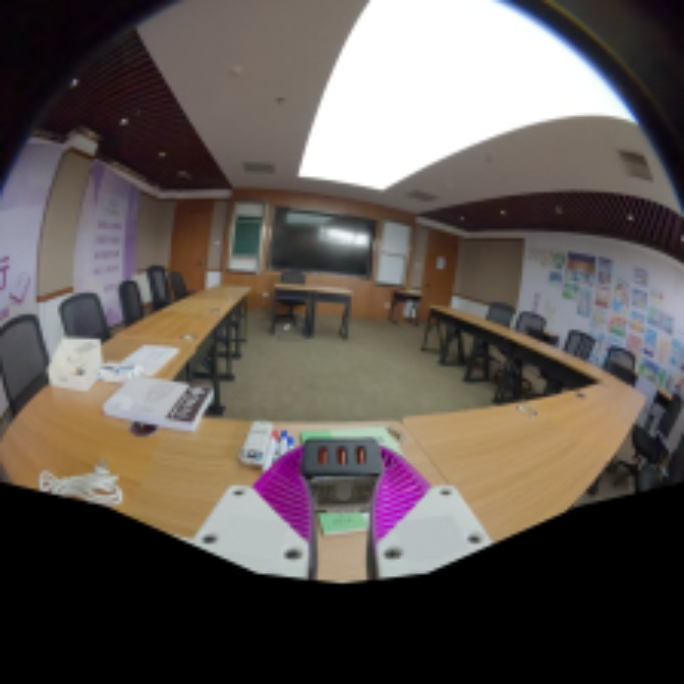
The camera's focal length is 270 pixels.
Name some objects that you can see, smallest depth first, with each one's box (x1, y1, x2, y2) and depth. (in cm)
1. green sticky note: [318, 513, 369, 534]; 35.5 cm
2. thick white book: [104, 376, 214, 431]; 56.4 cm
3. thick white book: [122, 345, 180, 376]; 83.0 cm
4. black office chair: [119, 281, 144, 327]; 159.7 cm
5. black office chair: [147, 266, 171, 311]; 230.3 cm
6. black office chair: [492, 311, 547, 403]; 269.1 cm
7. black office chair: [168, 272, 192, 299]; 286.7 cm
8. black office chair: [464, 302, 516, 382]; 394.9 cm
9. black office chair: [272, 272, 308, 333]; 427.6 cm
10. wooden door: [168, 198, 214, 290]; 468.2 cm
11. black flat screen: [269, 208, 376, 278]; 527.3 cm
12. whiteboard: [382, 223, 409, 256]; 579.2 cm
13. whiteboard: [376, 253, 406, 284]; 595.3 cm
14. wooden door: [418, 229, 458, 321]; 626.9 cm

